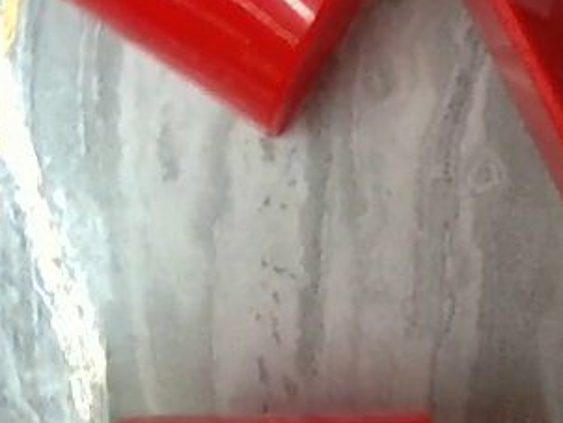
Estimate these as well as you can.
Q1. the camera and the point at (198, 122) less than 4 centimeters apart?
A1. Nope.

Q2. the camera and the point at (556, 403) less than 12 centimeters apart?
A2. Yep.

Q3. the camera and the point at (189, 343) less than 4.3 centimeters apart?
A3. Nope.

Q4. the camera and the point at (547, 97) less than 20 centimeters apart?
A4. Yep.

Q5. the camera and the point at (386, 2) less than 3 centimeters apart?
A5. Nope.

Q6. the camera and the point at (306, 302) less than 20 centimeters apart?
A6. Yep.

